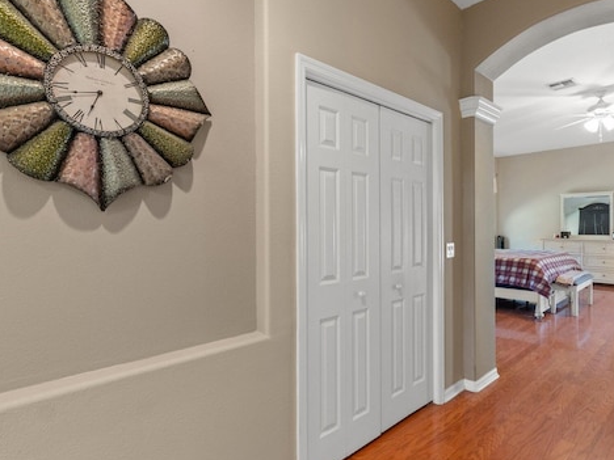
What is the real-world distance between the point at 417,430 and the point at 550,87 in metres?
4.19

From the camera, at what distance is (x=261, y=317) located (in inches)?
66.5

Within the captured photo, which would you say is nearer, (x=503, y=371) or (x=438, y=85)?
(x=438, y=85)

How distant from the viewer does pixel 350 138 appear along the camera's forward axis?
2.04m

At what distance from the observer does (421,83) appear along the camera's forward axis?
8.12ft

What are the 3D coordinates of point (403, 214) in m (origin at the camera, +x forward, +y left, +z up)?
(2.38, -0.64, 0.10)

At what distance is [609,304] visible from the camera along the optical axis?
5.42 m

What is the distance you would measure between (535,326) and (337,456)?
3.58 meters

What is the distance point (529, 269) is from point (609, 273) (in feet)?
11.3

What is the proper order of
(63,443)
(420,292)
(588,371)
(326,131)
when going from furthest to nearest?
(588,371)
(420,292)
(326,131)
(63,443)

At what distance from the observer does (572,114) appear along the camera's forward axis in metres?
5.28

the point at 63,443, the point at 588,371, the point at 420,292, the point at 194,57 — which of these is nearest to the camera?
the point at 63,443

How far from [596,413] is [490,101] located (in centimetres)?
239

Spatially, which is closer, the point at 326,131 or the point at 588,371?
the point at 326,131

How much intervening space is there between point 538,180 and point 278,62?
8.09 m

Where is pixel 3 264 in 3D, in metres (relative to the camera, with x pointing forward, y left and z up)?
(1.15, 0.89, -0.10)

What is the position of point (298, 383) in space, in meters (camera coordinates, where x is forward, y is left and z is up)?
(1.76, 0.03, -0.73)

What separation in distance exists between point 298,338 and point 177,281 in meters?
0.64

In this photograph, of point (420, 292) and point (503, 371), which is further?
point (503, 371)

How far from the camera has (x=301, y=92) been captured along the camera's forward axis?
1.77 meters

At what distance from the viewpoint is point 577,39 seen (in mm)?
3195

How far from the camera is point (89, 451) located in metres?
1.24

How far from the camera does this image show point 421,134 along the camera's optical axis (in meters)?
2.52
